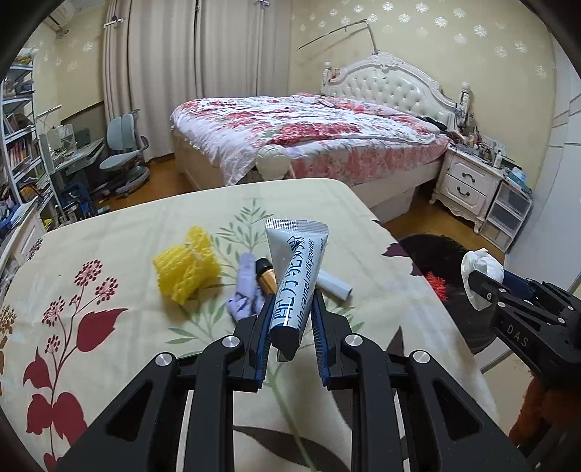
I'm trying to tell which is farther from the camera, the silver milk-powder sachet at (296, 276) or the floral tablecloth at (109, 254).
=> the floral tablecloth
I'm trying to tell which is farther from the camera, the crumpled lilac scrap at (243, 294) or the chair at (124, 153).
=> the chair
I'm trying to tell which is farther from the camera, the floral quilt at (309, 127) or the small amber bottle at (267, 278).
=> the floral quilt
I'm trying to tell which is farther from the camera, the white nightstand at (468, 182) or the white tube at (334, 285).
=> the white nightstand
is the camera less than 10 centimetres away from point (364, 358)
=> yes
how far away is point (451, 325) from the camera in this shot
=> roughly 19.0 centimetres
